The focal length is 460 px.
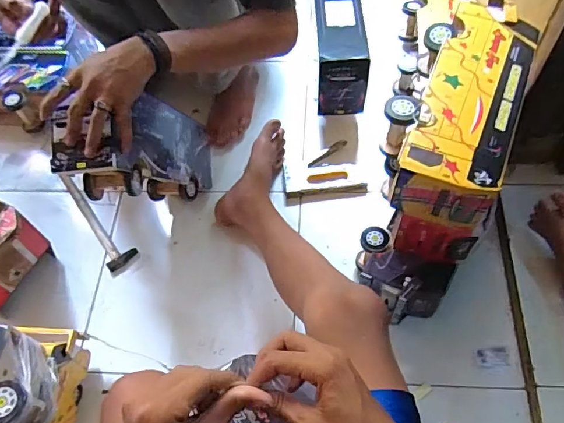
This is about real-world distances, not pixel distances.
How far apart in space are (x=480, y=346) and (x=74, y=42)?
1119mm

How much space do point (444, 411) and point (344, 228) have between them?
38.9 centimetres

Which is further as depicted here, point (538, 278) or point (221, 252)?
point (221, 252)

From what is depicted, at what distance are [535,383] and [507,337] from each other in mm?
85

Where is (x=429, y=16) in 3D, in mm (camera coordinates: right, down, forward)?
(341, -445, 1099)

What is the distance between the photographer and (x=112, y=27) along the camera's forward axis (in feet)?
2.908

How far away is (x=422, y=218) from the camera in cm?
68.2

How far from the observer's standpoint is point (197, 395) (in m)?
0.336

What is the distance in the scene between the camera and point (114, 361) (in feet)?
2.726

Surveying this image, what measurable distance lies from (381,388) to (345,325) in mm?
81

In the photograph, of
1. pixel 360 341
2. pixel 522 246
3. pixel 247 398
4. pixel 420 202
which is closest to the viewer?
pixel 247 398

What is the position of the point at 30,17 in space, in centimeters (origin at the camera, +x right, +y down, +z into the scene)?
(-35.3, -27.0, 68.1)

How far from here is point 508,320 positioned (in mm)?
789

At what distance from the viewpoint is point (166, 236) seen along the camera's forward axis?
0.956m

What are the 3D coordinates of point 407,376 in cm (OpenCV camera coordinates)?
(21.3, 28.2, 75.4)

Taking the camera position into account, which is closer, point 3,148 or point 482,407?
point 482,407

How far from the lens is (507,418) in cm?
71.0

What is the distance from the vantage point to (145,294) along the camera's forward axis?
905 millimetres

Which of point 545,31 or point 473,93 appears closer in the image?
point 473,93

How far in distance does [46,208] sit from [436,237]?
83.2 cm

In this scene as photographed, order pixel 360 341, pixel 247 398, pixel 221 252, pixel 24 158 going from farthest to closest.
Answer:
pixel 24 158, pixel 221 252, pixel 360 341, pixel 247 398

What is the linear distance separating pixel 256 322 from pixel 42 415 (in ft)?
1.244

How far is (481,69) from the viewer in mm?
693
